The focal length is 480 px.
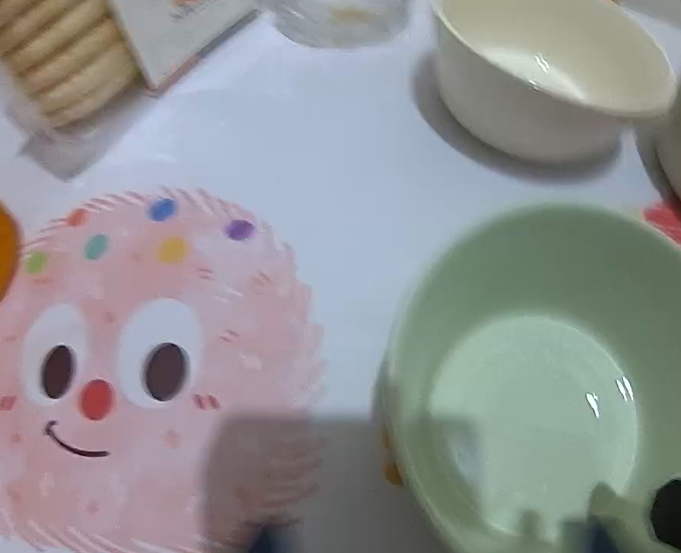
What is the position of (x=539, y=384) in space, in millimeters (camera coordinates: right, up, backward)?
(68, -36, -151)

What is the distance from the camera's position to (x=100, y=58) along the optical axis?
0.196 metres

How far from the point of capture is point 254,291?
183mm

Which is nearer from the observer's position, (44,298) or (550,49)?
(44,298)

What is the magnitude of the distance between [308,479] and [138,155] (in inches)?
6.68

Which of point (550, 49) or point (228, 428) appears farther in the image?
point (550, 49)

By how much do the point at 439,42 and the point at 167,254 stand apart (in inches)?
5.50

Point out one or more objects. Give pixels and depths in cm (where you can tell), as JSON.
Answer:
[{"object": "cream bowl", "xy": [547, 59], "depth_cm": 24.2}, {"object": "cartoon tablecloth", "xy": [136, 380], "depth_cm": 16.8}, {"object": "biscuit pack", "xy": [82, 9]}, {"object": "large light-green plate-bowl", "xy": [574, 387], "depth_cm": 14.9}]

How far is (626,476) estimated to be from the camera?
13.6 centimetres

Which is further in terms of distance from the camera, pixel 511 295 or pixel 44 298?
pixel 44 298

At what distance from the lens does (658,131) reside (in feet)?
0.679

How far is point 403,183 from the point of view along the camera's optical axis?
0.671 feet

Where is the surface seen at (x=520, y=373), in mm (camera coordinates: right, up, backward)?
(61, -32, -152)

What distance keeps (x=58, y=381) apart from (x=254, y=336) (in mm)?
87

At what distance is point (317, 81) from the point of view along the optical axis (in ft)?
0.766

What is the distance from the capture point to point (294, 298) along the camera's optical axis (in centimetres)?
18.1

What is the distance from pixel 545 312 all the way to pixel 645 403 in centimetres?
5.0

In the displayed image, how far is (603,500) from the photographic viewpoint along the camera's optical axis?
0.133 metres
